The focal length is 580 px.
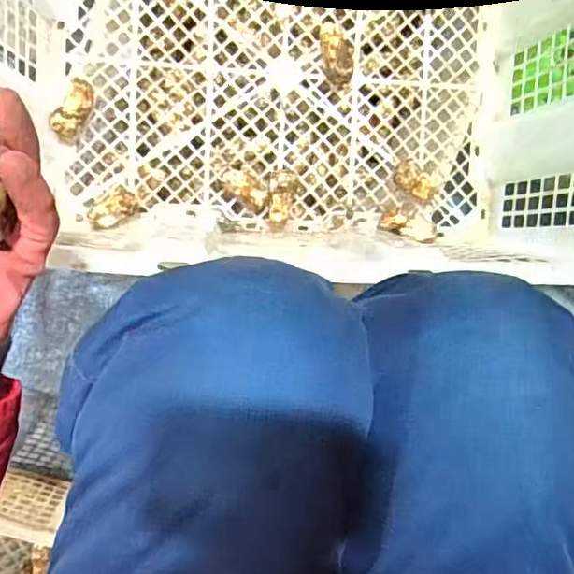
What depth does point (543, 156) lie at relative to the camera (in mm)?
488

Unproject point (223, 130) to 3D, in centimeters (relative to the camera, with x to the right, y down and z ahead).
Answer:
(-5.7, -14.3, 52.7)

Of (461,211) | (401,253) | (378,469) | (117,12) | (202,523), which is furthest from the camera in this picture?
(461,211)

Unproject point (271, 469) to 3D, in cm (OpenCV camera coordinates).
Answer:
(-0.6, 7.6, 24.2)

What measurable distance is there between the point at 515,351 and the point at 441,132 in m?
0.321

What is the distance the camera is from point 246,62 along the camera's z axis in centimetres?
52.6

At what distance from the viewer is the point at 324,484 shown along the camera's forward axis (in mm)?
261

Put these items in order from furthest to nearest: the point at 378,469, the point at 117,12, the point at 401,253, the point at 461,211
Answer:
the point at 461,211 → the point at 117,12 → the point at 401,253 → the point at 378,469

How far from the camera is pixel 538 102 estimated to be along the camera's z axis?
1.652 feet

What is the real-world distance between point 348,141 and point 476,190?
0.451 ft

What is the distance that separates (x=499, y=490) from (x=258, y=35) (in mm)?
426

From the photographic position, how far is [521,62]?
1.716ft

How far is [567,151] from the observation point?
45.6 centimetres

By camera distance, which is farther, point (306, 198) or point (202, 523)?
point (306, 198)

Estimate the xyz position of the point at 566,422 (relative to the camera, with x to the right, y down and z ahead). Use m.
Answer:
(0.141, 0.068, 0.292)

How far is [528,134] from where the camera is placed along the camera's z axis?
50.7 centimetres

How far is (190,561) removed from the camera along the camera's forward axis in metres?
0.238

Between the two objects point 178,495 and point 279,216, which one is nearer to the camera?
point 178,495

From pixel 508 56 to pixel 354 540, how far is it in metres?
0.460

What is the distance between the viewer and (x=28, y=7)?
46.6 centimetres

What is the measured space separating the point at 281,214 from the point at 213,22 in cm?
18.3

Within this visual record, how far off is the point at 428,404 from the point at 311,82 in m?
0.349

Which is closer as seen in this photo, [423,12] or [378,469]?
[378,469]
